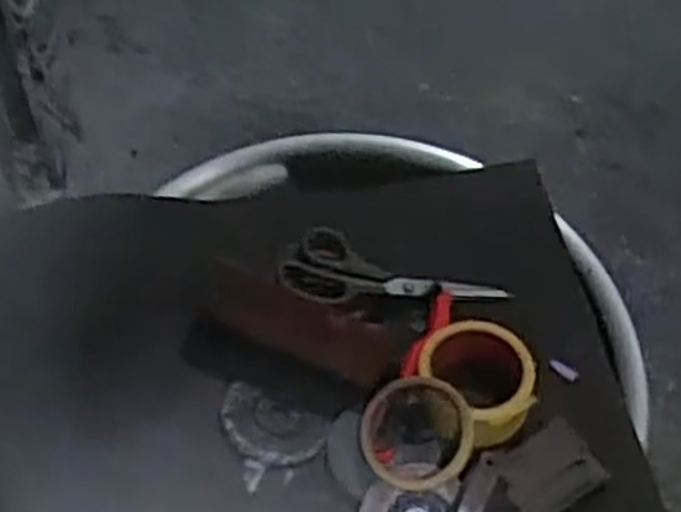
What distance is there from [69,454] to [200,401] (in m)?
0.106

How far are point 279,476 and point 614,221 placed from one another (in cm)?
70.5

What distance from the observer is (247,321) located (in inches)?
30.62

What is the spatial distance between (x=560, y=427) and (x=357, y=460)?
16.0 centimetres

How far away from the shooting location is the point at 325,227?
841 millimetres

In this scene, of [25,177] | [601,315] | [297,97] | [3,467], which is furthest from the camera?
[297,97]

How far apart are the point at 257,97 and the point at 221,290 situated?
27.67 inches

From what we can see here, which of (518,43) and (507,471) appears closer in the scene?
(507,471)

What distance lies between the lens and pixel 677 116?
1.337m

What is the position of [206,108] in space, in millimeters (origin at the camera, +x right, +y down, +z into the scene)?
(-198, -218, 1443)

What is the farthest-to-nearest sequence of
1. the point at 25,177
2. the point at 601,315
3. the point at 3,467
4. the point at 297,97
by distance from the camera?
1. the point at 297,97
2. the point at 25,177
3. the point at 601,315
4. the point at 3,467

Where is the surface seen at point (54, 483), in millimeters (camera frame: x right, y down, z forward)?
(-210, 167, 717)

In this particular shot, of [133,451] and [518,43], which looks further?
[518,43]

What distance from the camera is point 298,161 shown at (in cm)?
90.7

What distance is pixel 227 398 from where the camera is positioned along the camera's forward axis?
76.9 cm

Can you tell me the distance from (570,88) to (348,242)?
0.644 m

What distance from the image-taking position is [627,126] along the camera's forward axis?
134.9 centimetres

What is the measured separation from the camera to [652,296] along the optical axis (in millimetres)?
1265

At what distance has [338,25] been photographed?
141.5 centimetres

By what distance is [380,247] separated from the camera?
87.5 cm

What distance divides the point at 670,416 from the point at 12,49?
35.28 inches

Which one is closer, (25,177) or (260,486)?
(260,486)

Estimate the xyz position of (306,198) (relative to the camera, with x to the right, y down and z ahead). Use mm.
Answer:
(-32, -53, 896)
